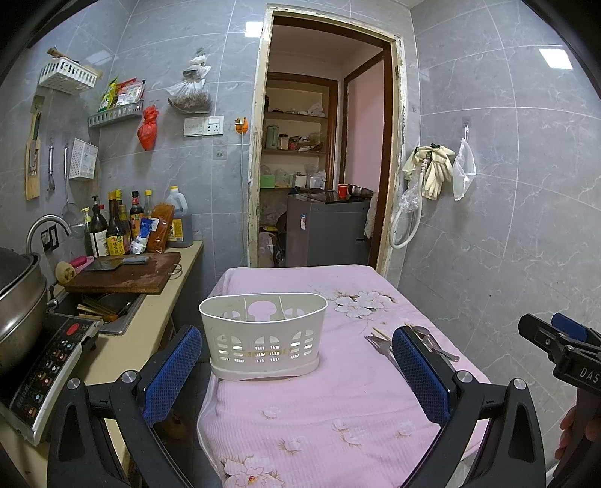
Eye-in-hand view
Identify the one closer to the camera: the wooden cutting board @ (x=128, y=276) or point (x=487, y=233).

the wooden cutting board @ (x=128, y=276)

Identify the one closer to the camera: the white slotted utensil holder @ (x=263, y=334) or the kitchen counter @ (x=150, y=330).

the white slotted utensil holder

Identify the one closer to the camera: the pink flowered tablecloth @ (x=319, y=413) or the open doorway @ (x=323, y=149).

the pink flowered tablecloth

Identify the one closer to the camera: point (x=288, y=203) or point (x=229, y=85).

point (x=229, y=85)

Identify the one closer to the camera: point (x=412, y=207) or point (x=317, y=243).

point (x=412, y=207)

